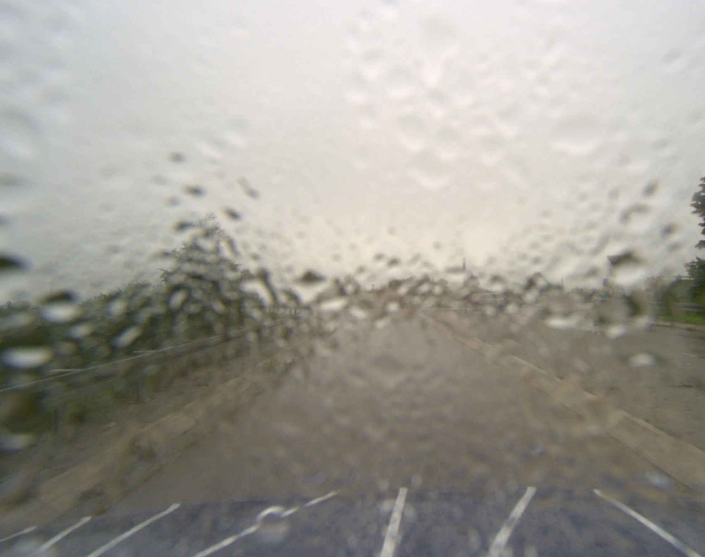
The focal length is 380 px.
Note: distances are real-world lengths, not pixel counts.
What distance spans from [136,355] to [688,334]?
2383 cm

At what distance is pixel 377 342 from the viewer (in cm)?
1279

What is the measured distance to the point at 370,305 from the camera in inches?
1407

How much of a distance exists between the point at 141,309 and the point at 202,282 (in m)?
3.30

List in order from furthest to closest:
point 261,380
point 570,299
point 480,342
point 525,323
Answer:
point 570,299 → point 525,323 → point 480,342 → point 261,380

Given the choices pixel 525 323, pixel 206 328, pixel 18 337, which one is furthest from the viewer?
pixel 18 337

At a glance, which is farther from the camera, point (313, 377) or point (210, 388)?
point (313, 377)

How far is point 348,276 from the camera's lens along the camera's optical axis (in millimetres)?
74678

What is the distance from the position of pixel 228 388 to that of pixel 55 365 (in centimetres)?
3154

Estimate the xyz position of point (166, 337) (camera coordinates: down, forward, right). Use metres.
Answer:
(3.24, 21.84, -9.70)

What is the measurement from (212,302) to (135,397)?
17.8 m

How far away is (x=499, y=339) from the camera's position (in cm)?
1027

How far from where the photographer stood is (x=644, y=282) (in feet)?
120

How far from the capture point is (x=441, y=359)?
8821 mm

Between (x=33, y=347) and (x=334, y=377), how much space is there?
34365 millimetres

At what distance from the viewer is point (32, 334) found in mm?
32163

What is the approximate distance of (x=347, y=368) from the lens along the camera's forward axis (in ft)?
28.0

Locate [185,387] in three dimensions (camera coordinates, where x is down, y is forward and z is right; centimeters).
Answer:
(191, 693, -281)

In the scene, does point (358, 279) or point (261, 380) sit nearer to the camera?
point (261, 380)

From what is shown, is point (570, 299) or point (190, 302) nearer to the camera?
point (190, 302)

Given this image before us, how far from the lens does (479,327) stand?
44.9 feet

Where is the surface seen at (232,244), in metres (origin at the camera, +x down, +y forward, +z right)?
(-2.08, 25.17, -7.24)

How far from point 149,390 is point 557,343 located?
29.1 ft
